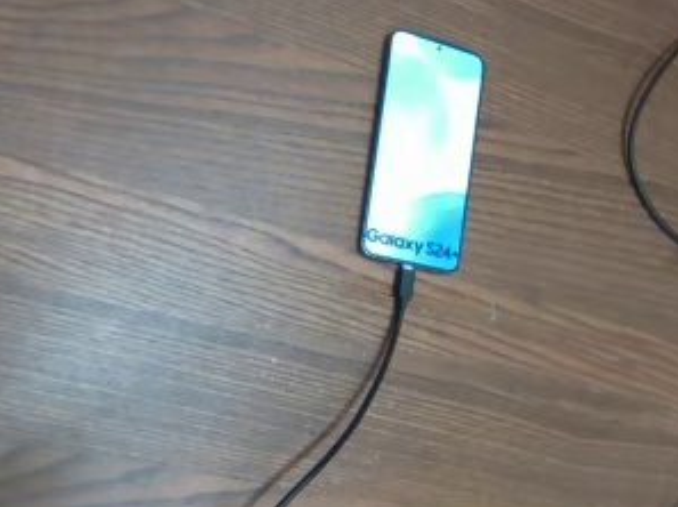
Longest visible extent of the phone at pixel 414,227?

0.152 m.

Depth of the phone at pixel 414,227 from the viewer?

0.499 m.

